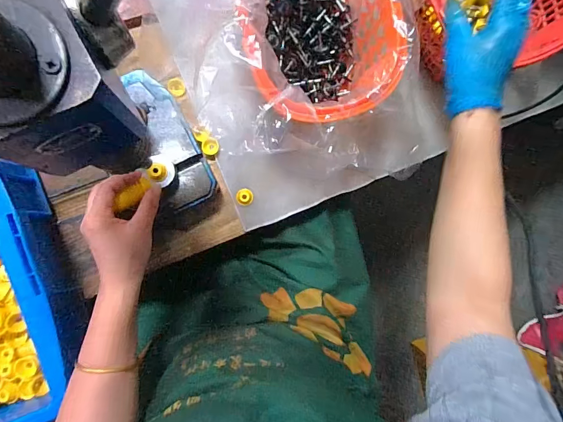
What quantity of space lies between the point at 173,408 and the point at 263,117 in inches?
12.52

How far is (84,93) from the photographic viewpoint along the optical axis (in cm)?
15.4

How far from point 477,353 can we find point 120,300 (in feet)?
1.12

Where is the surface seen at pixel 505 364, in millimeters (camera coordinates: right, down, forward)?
(178, 122, 279)

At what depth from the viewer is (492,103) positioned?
0.35 meters

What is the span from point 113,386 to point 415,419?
0.29m

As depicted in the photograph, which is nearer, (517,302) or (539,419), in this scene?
(539,419)

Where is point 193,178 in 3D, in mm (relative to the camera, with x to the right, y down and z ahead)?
(-118, -44, 470)

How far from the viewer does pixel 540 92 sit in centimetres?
59.6

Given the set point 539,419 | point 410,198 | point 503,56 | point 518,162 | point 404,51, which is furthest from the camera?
point 518,162

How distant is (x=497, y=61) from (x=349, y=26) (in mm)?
216

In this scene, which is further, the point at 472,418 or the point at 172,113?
the point at 172,113

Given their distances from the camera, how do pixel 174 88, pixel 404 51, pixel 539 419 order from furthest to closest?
1. pixel 174 88
2. pixel 404 51
3. pixel 539 419

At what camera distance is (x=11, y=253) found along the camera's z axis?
371 millimetres

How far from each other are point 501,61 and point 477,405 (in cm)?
31.3

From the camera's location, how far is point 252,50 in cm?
36.8

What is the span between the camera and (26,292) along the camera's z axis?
37.2 centimetres

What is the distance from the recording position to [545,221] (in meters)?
1.24

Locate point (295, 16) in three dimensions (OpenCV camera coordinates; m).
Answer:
(0.019, -0.271, 0.488)

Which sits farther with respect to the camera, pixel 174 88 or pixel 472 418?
pixel 174 88

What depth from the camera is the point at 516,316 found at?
127.6 cm

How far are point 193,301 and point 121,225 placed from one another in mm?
206

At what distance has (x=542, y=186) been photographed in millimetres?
1233
